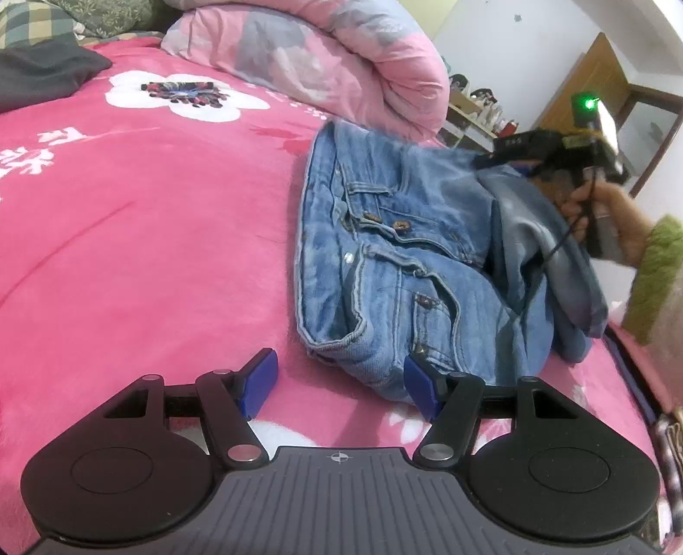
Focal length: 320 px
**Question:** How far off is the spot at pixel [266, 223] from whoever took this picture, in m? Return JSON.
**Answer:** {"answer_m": 0.234}

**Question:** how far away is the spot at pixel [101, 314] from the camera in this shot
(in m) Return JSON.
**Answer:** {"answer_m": 0.118}

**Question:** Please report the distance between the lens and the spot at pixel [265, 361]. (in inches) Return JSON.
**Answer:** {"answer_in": 4.7}

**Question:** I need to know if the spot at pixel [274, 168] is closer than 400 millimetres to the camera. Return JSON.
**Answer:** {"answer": true}

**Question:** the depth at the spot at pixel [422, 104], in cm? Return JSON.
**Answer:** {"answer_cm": 59.6}

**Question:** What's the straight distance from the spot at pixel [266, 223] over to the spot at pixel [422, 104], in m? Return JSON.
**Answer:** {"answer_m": 0.534}

